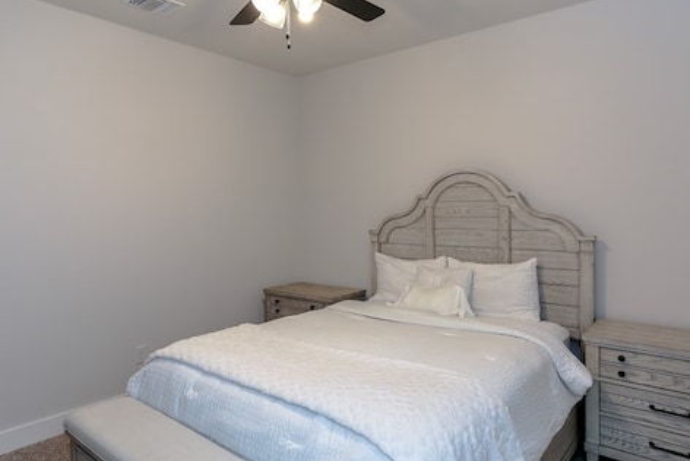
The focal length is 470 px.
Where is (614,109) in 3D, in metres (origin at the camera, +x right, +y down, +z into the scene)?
(1.58, -0.72, 2.79)

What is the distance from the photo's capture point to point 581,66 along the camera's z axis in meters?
2.89

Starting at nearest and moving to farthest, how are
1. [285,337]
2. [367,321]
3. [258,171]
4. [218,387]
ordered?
[218,387], [285,337], [367,321], [258,171]

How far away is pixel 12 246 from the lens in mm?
2646

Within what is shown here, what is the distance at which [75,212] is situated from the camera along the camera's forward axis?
2.90 m

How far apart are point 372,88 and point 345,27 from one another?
2.54 feet

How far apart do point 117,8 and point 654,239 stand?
344 centimetres

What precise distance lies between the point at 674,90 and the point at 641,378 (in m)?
1.56

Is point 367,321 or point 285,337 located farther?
point 367,321

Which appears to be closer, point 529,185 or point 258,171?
point 529,185

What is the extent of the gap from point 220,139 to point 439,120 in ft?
5.69

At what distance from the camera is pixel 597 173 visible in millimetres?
2868

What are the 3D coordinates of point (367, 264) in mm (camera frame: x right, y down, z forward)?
(182, 275, 3898)

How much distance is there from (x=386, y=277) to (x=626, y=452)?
5.50ft

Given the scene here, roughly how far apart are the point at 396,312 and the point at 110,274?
75.1 inches

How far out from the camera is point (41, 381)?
2.79 metres

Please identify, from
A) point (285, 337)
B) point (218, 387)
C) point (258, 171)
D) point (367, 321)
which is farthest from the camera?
point (258, 171)

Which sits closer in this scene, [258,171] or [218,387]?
[218,387]

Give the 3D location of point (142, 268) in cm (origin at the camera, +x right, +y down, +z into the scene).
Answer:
(-143, 27, 325)

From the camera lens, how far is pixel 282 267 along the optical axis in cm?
428

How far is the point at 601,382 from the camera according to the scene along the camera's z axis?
8.06ft

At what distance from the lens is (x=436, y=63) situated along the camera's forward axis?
11.4 feet

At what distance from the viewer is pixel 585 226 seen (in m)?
2.92
